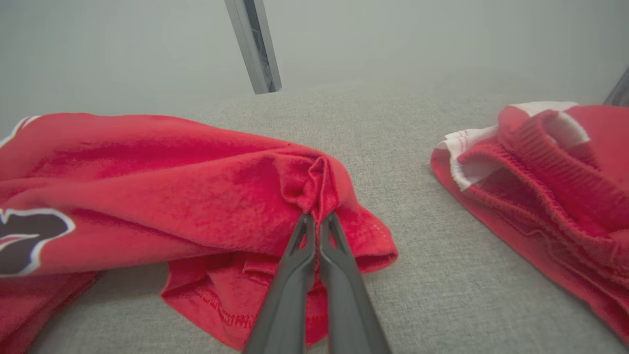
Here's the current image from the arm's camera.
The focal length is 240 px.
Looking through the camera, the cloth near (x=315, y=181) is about 10.0 cm away.
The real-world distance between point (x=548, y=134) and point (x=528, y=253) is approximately 6.2 cm.
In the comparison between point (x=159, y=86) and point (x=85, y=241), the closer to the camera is point (x=85, y=241).
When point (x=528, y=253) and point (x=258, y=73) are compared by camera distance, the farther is point (x=258, y=73).
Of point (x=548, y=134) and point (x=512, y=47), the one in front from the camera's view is point (x=548, y=134).
